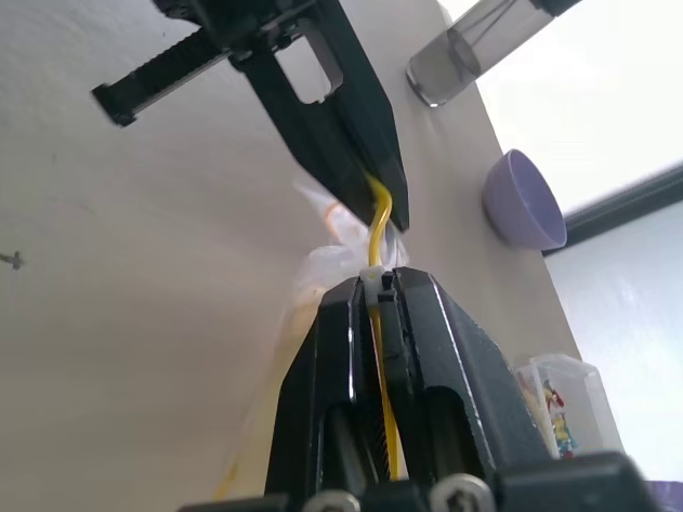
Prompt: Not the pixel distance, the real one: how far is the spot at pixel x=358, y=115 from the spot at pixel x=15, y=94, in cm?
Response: about 16.0 cm

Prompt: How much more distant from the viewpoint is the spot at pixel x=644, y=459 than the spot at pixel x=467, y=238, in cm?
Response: about 18.9 cm

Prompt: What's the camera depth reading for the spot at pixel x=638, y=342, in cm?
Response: about 71.0 cm

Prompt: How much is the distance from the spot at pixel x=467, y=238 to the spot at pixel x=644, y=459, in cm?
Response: about 51.6 cm

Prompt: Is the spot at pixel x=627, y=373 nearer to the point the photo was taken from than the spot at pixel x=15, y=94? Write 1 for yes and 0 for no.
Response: 0

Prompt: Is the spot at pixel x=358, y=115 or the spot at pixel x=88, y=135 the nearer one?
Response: the spot at pixel x=358, y=115

